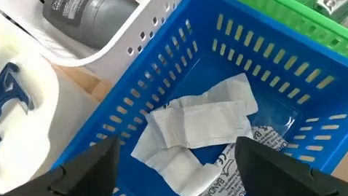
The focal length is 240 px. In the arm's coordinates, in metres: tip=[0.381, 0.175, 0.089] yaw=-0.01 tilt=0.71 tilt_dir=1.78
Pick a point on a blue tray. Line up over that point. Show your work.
Blue tray: at (330, 100)
Spot straight below the gripper: (187, 164)
Gap right in the image ≈ 0.086 m
Gap up in the image ≈ 0.032 m
Image right, in the arm's axes = (cos(yaw), sin(yaw)) = (cos(-0.01), sin(-0.01)) = (1.000, -0.010)
Image up, in the arm's axes = (-sin(yaw), cos(yaw)) = (0.010, 1.000)
Move = gap right × image right + gap up × image up = 0.086 × (1.000, -0.010) + 0.032 × (0.010, 1.000) = (0.086, 0.031) m
New position = tip + move = (0.381, 0.175) + (0.086, 0.031) = (0.467, 0.206) m
Length of the move = √(0.086² + 0.031²) = 0.091 m
Lined up to begin with (within 0.02 m)? 0.091 ≥ 0.02, so no
